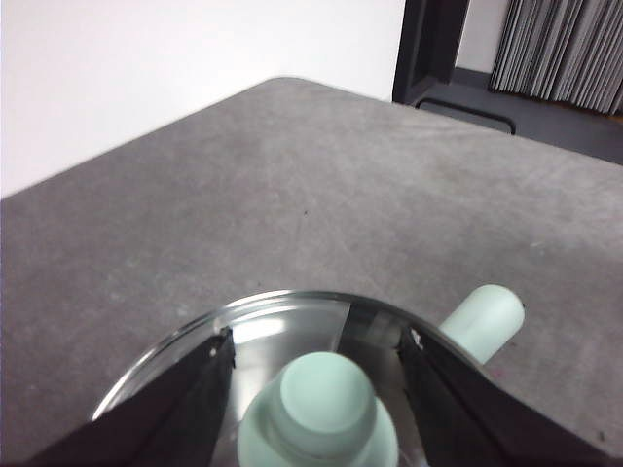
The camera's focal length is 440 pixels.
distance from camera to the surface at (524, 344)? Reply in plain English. Roughly 379 millimetres from the viewpoint.
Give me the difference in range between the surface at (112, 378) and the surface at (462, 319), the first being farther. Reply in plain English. Something like 88 millimetres.
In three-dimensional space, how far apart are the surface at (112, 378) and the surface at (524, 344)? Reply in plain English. Roughly 332 millimetres in a straight line.
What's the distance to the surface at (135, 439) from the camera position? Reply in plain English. The camera is 73 millimetres from the surface at (135, 439).
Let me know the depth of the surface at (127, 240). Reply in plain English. About 453 millimetres.
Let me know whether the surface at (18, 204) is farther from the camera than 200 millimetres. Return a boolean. true
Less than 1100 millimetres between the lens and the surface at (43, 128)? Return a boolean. true
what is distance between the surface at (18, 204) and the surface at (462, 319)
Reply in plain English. Straight line: 485 millimetres.
